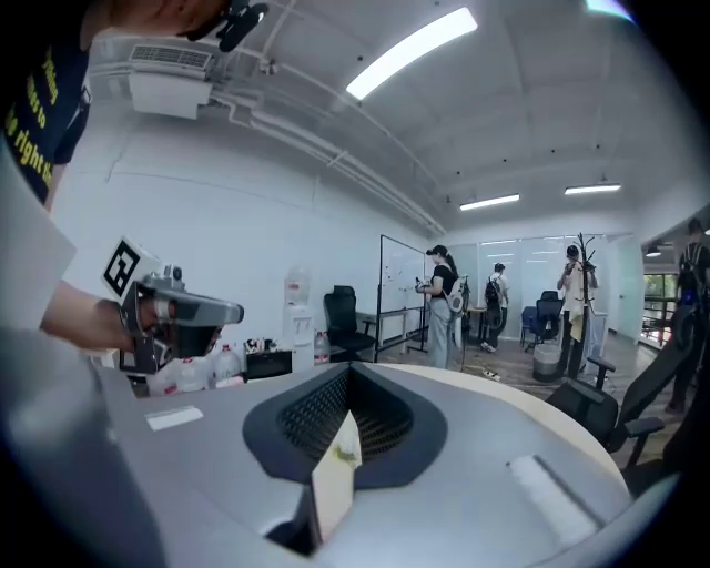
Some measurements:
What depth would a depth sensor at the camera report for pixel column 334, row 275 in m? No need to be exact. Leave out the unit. 2.4
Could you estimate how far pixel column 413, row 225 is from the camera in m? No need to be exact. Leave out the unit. 4.1
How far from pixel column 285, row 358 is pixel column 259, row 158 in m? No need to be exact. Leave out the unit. 2.4
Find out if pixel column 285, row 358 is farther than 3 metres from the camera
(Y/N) N
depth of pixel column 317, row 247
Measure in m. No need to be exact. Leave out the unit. 2.2
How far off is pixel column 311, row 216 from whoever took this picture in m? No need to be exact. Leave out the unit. 2.2
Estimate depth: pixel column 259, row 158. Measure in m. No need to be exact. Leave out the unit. 1.7
